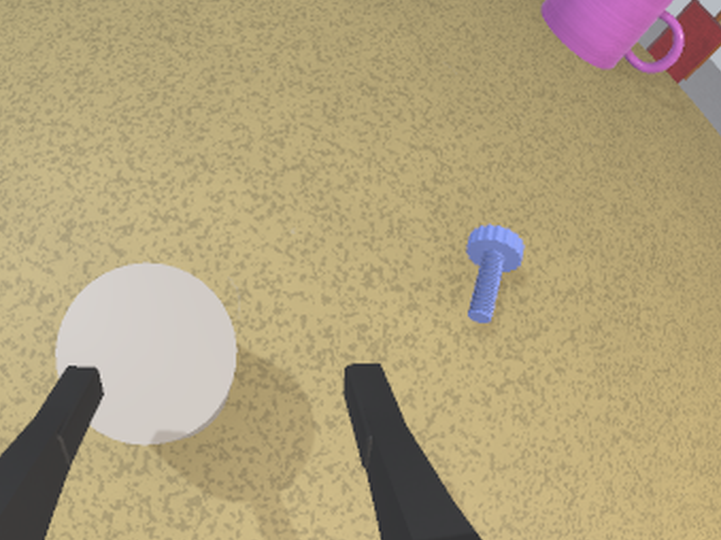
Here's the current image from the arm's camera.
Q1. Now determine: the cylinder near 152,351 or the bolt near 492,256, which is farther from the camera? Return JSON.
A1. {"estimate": "bolt"}

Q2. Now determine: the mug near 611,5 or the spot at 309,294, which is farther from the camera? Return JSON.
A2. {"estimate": "mug near 611,5"}

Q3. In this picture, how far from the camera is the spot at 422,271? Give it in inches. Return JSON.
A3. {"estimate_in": 8.8}

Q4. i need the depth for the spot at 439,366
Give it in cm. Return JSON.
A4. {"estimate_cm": 20.8}

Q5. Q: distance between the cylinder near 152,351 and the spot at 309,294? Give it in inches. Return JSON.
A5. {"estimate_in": 3.6}

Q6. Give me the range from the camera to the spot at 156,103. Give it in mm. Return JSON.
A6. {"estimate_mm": 214}

